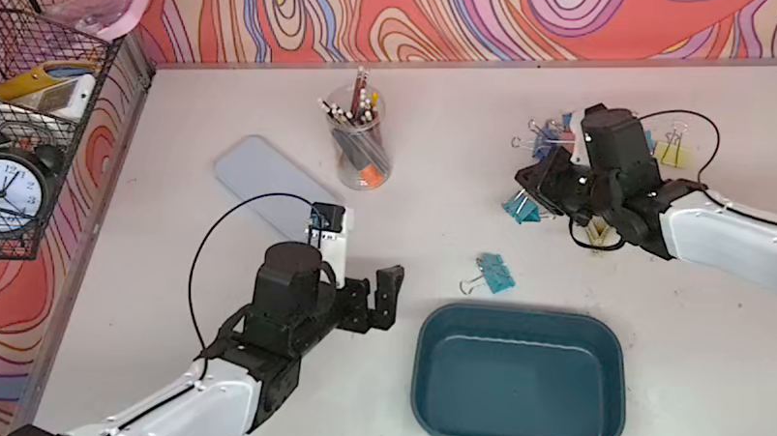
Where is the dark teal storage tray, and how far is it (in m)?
(488, 380), 0.890 m
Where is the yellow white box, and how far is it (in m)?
(66, 89), 0.760 m
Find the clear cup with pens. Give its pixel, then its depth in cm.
(359, 137), 98.2 cm
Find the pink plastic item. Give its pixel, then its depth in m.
(111, 10), 0.786 m
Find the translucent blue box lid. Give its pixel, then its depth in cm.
(260, 176), 106.3 cm
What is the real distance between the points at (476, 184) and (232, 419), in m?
0.55
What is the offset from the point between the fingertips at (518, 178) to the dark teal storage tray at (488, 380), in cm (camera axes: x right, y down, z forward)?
-4.4, 25.0, -6.1
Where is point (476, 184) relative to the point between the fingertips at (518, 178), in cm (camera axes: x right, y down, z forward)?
-5.1, 1.7, 12.2
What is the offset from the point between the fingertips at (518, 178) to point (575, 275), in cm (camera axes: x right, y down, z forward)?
8.2, 13.6, 2.9
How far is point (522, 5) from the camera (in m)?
1.18
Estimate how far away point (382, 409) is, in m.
0.86
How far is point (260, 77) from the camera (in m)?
1.25
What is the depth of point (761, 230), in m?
0.59
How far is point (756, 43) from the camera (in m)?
1.25
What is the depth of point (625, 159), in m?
0.75
